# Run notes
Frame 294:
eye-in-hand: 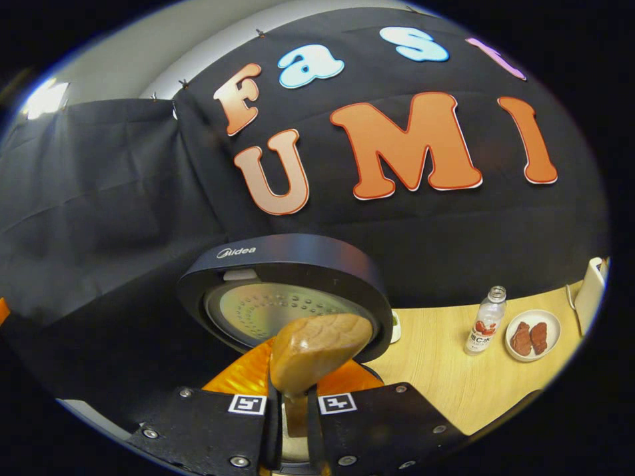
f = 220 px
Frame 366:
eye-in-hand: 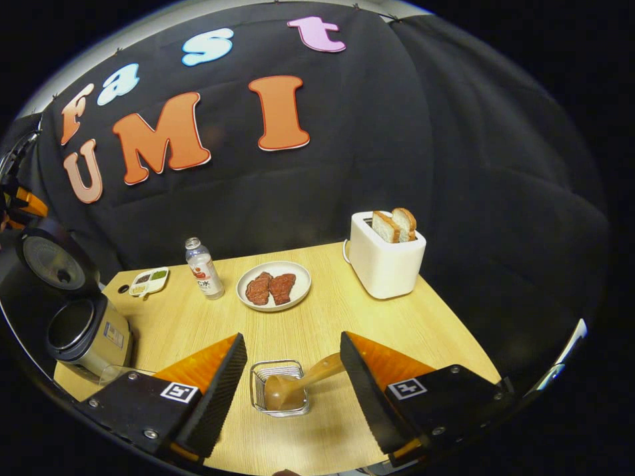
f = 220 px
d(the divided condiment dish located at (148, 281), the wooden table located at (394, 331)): 0.77 m
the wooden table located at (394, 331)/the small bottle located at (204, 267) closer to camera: the wooden table
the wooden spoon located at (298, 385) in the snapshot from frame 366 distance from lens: 0.20 m
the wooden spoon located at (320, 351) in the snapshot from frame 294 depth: 0.07 m
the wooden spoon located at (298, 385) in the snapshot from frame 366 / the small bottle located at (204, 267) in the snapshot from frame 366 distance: 0.39 m
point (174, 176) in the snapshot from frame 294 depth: 0.75 m
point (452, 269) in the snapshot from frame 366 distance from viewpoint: 0.72 m
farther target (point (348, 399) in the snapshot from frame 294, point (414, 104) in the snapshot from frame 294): point (414, 104) in the snapshot from frame 294
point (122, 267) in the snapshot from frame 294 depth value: 0.68 m
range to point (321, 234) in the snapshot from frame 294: 0.69 m
